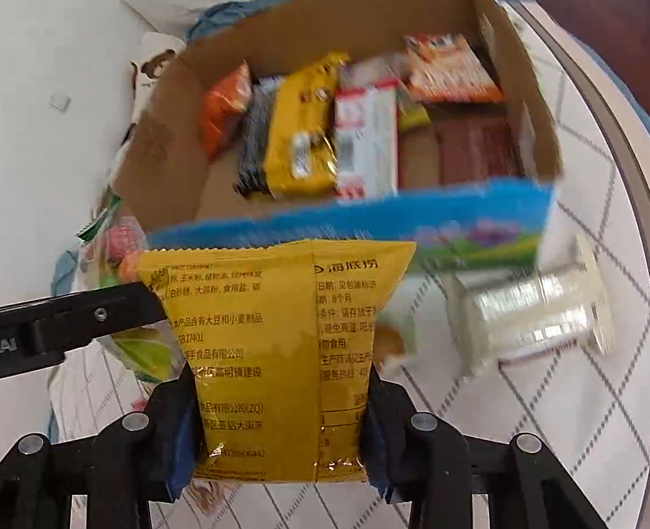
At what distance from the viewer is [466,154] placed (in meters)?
0.253

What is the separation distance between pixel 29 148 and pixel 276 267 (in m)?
1.314

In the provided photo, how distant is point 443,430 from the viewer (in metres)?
0.077

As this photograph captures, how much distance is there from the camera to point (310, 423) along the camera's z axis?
0.086 metres

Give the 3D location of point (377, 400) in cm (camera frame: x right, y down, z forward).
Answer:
(1.4, 3.5, 8.9)

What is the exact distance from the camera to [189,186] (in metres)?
0.363

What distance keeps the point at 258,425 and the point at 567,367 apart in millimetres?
205

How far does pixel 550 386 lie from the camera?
0.631ft

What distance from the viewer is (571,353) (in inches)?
7.52

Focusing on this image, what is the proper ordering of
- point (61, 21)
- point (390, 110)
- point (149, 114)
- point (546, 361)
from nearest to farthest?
point (546, 361), point (390, 110), point (149, 114), point (61, 21)

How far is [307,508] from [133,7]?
196.9cm

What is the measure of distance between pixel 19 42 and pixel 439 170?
4.896 feet

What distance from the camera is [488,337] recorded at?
0.723ft

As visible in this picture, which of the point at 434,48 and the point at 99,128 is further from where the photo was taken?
the point at 99,128

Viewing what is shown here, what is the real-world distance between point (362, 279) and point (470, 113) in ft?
0.799

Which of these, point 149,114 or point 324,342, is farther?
point 149,114

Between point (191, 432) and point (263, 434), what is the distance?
0.060 ft

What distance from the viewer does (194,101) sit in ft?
1.228

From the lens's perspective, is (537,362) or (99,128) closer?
(537,362)

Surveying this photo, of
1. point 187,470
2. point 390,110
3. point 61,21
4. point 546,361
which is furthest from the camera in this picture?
point 61,21

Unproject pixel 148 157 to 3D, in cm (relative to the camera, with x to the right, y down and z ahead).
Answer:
(-17.2, -10.7, 31.8)

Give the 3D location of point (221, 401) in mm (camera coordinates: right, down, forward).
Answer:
(-25, 35, 84)

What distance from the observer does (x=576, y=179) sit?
0.702ft
